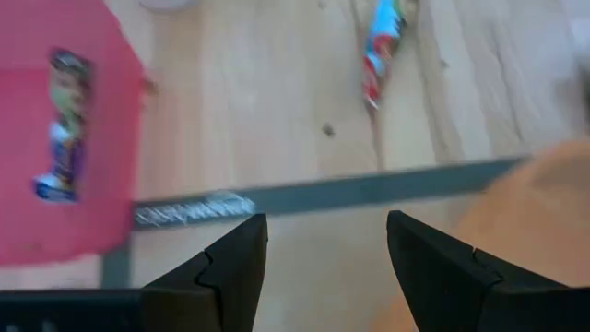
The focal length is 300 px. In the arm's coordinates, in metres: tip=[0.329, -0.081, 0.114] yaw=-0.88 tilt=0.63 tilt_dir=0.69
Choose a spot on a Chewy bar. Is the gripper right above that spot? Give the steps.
Chewy bar: at (388, 26)
Spot straight below the gripper: (311, 238)
Error right in the picture ~ 0.063 m
Error up in the picture ~ 0.162 m
Picture right, in the arm's axes = (cos(yaw), sin(yaw)) = (cos(-0.88), sin(-0.88)) = (0.637, -0.771)
Picture up, in the arm's axes = (-sin(yaw), cos(yaw)) = (0.771, 0.637)
Move = error right * picture right + error up * picture up = 0.063 * (0.637, -0.771) + 0.162 * (0.771, 0.637) = (0.165, 0.055) m
Goal = tip + move = (0.329, -0.081) + (0.165, 0.055) = (0.494, -0.026) m
Length of the move = sqrt(0.165**2 + 0.055**2) = 0.174 m
Lined up (within 0.02 m)? 0.174 >= 0.02, so no
